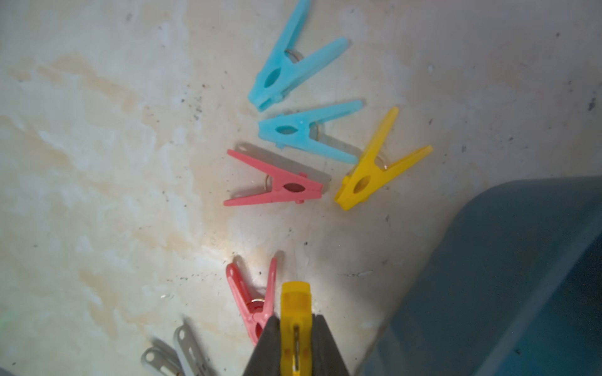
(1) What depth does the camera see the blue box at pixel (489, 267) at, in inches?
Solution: I'd say 3.6 inches.
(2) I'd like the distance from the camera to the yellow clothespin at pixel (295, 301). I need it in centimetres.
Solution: Close to 8.1 centimetres.
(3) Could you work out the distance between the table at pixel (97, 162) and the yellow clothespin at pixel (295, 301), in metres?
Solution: Somewhere around 0.142 metres.
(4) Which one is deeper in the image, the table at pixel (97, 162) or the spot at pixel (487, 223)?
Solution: the table at pixel (97, 162)
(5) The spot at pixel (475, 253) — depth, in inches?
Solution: The camera is 4.0 inches from the spot at pixel (475, 253).
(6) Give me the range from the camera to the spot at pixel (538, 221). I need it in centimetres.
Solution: Depth: 8.3 centimetres.
